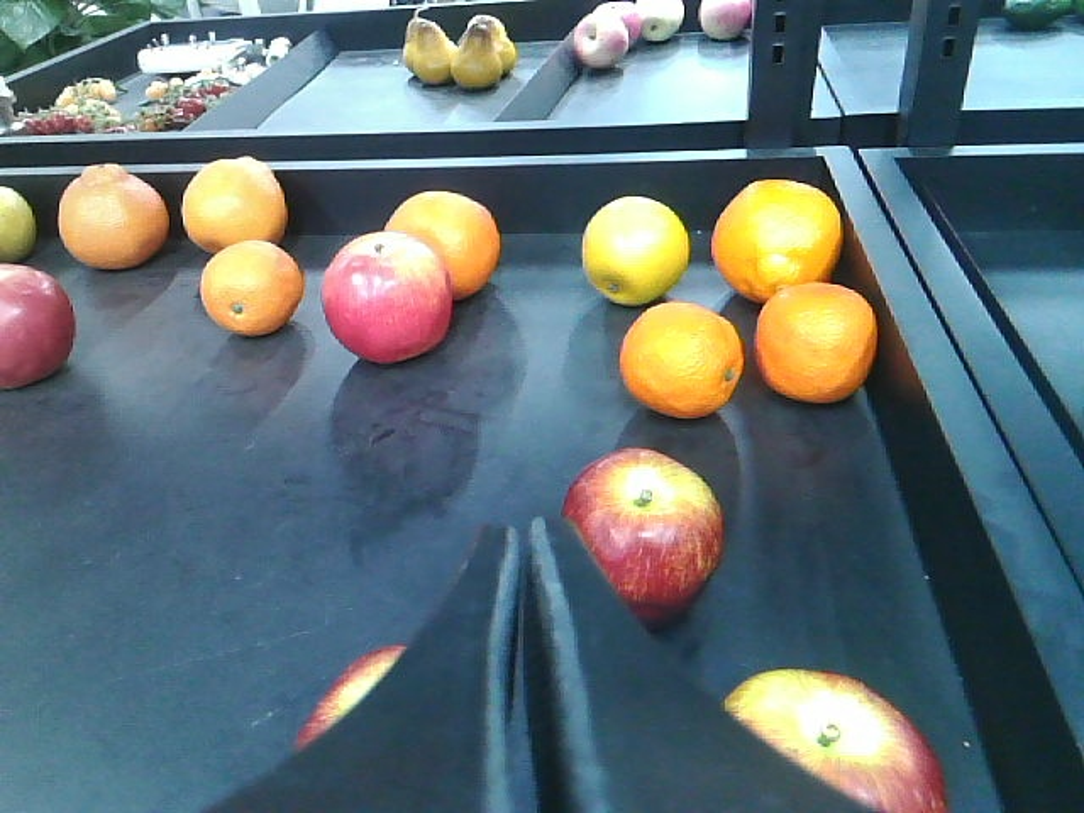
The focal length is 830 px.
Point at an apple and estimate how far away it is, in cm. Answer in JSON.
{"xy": [644, 530], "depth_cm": 35.6}
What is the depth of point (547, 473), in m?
0.505
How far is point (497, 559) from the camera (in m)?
0.103
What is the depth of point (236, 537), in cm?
48.0
